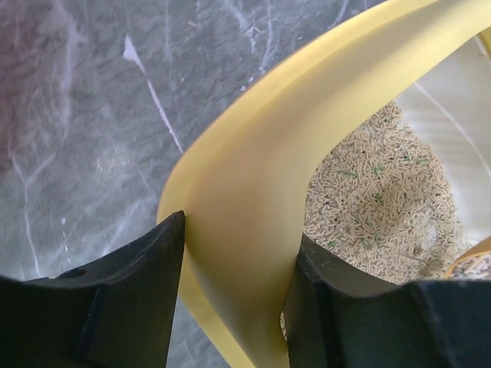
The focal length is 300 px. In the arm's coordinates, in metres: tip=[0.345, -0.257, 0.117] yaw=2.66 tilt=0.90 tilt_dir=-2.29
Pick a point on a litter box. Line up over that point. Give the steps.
Litter box: pixel (239, 183)
Going straight down, the gripper lands at: (232, 221)
Offset right in the image ≈ -0.004 m
Offset up in the image ≈ 0.019 m
Image right, in the arm's axes = (cos(yaw), sin(yaw)) = (cos(2.66), sin(2.66)) = (-0.886, 0.463)
Image up, in the arm's axes = (-sin(yaw), cos(yaw)) = (-0.463, -0.886)
Move = offset right * image right + offset up * image up = -0.004 * (-0.886, 0.463) + 0.019 * (-0.463, -0.886) = (-0.005, -0.019) m
New position = tip + move = (0.345, -0.257) + (-0.005, -0.019) = (0.340, -0.276) m
Length of the move = sqrt((-0.005)^2 + (-0.019)^2) = 0.01965 m
Already lined up (within 0.02 m)? 0.01965 < 0.02, so yes
